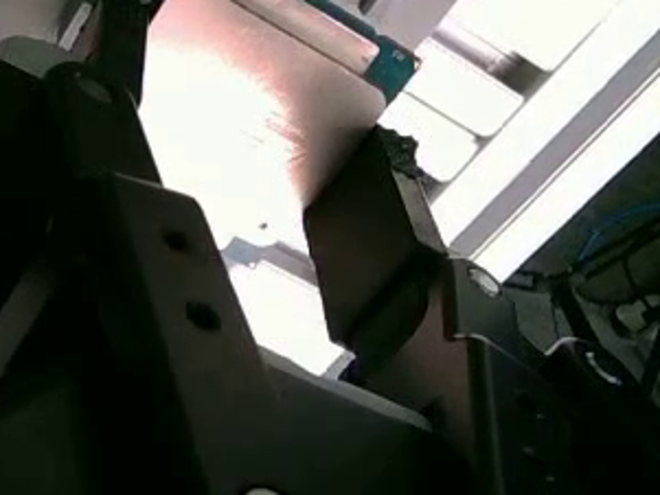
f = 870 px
In camera coordinates, the spot at pixel (189, 64) has a depth of 14 centimeters.
The camera sees the spot at pixel (452, 439) at a depth of 9 centimeters.
The camera sees the spot at pixel (384, 25) at a depth of 21 centimeters.
Ranking the spot at pixel (246, 393) and the spot at pixel (354, 152) by depth, the farther comes out as the spot at pixel (354, 152).
Relative to the camera, the spot at pixel (77, 123) sits at a depth of 10 centimeters.
The spot at pixel (297, 384) has a depth from the camera of 9 centimeters.
